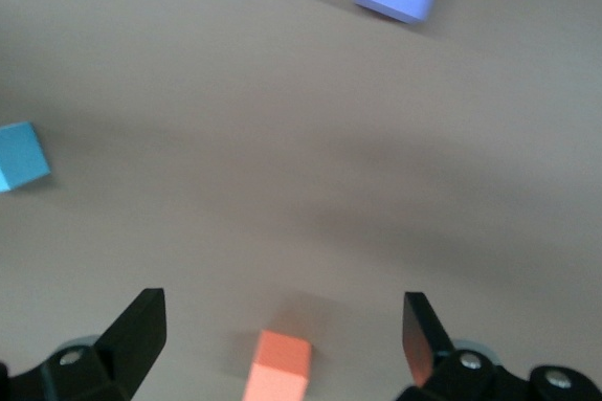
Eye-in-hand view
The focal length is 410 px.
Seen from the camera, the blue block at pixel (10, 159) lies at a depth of 16.2 inches.
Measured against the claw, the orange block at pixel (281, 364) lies left.
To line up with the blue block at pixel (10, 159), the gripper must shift left.
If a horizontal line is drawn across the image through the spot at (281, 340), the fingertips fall above it.
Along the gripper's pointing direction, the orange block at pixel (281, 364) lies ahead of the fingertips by 10.5 inches.
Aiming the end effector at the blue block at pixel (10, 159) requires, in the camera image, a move up.
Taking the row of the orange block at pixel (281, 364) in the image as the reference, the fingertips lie above it.
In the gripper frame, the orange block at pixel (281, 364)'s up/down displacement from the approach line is 8.4 inches down.
